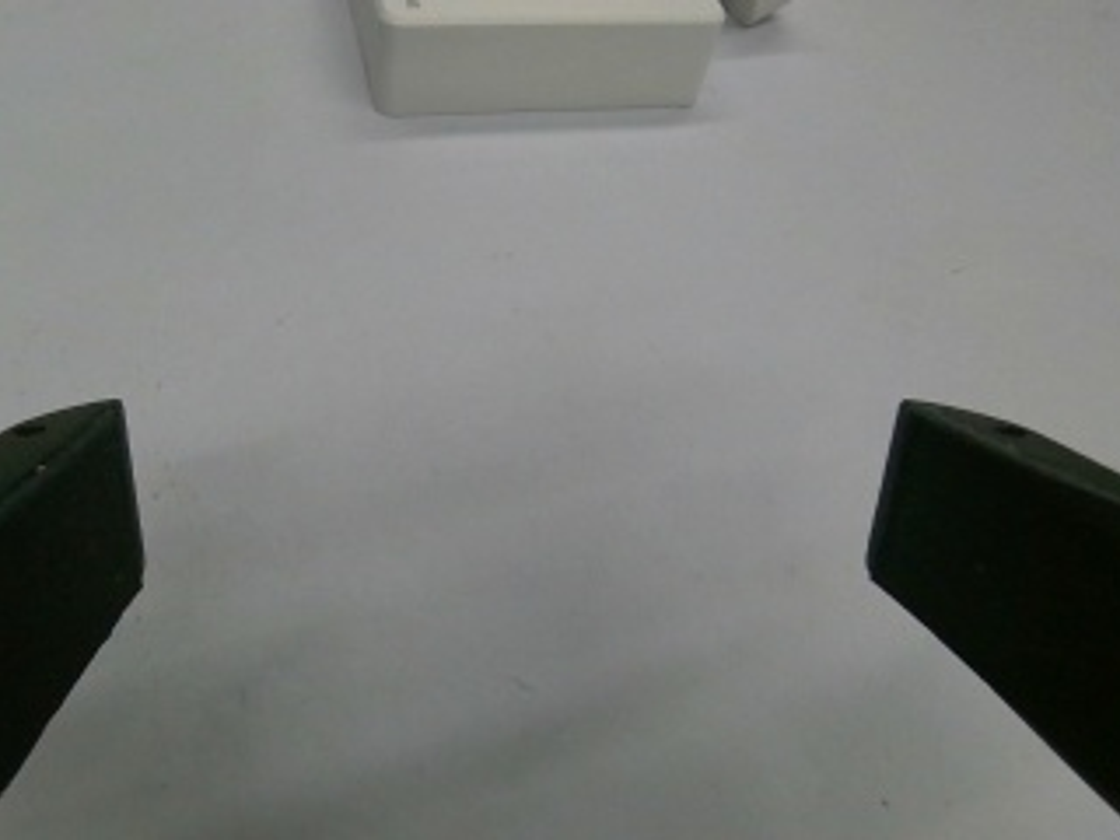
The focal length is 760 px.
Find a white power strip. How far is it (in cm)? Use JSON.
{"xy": [463, 57], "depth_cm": 17.9}
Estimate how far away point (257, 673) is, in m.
0.12
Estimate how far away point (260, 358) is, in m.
0.14
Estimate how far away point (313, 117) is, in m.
0.18
